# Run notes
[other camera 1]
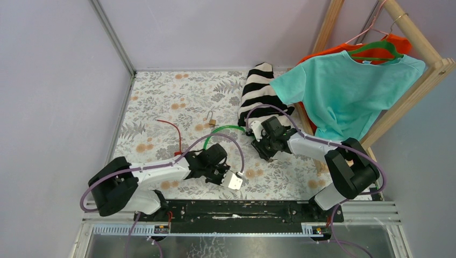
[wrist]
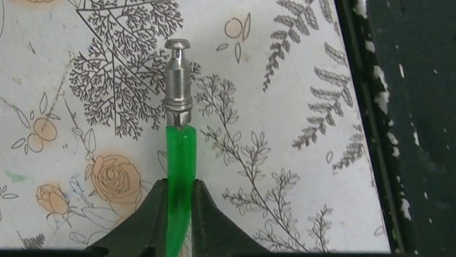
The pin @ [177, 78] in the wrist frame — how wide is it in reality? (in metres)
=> 0.011m
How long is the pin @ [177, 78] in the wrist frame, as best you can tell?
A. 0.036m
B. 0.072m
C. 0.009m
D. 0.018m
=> A
